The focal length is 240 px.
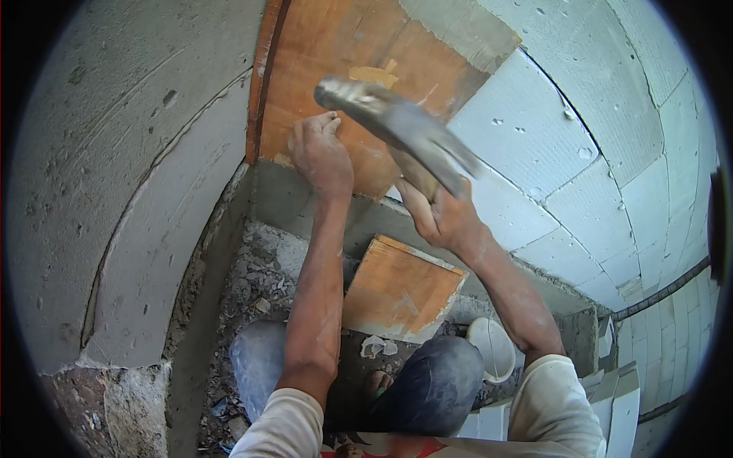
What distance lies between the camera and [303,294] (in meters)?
0.297

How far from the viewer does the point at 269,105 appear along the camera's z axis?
13.41 inches

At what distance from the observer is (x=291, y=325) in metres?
0.285

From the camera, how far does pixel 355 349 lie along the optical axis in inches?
25.64

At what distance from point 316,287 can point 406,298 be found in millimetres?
456

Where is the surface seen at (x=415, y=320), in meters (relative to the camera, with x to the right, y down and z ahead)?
(0.156, 0.304, 0.716)

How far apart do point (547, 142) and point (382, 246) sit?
0.477m

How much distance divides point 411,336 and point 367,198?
1.654 ft

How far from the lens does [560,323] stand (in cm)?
112.8

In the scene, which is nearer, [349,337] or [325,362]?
[325,362]

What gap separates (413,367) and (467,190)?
275 mm

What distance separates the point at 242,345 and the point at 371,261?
1.352ft

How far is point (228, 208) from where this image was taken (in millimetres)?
402

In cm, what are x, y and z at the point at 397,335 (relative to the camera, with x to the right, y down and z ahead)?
(9.8, 35.5, 71.7)

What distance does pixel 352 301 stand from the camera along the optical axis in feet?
2.133

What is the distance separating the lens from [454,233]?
0.255 m

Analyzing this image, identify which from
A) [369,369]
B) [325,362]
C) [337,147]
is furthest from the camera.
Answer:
[369,369]

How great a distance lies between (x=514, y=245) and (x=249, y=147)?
714 millimetres

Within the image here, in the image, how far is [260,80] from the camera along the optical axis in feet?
0.869

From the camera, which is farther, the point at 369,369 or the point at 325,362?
the point at 369,369

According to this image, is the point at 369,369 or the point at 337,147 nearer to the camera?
the point at 337,147

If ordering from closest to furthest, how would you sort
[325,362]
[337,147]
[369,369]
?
[325,362], [337,147], [369,369]

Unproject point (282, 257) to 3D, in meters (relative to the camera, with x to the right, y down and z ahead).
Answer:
(-0.261, 0.091, 0.686)
